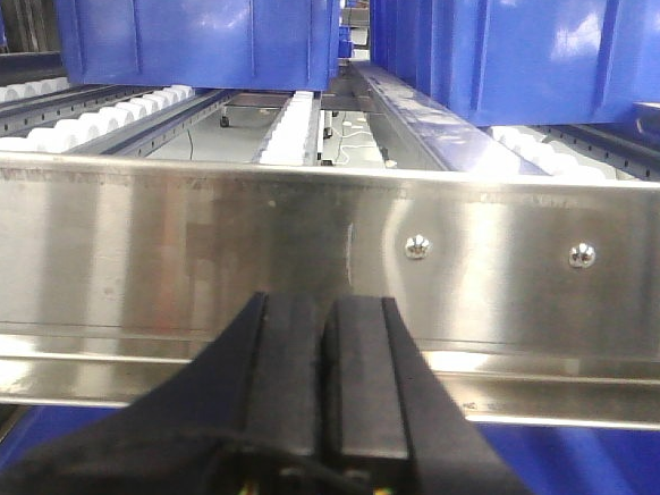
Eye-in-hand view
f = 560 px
Q: What's farther from the viewpoint: the spot at (129, 427) or the spot at (287, 350)?
Options: the spot at (129, 427) | the spot at (287, 350)
A: the spot at (287, 350)
Q: What distance separates the spot at (524, 326) from the camera?
Options: 3.9 inches | 8.4 inches | 1.9 inches
A: 8.4 inches
Q: Pick the farther one: the spot at (544, 342) or the spot at (134, 81).
Options: the spot at (134, 81) | the spot at (544, 342)
A: the spot at (134, 81)
Q: Is it more than 2 inches from the camera to the spot at (326, 430)?
Options: Yes | No
A: Yes
Q: Kindly provide the distance between the spot at (524, 326) and the spot at (544, 342).
A: 0.4 inches
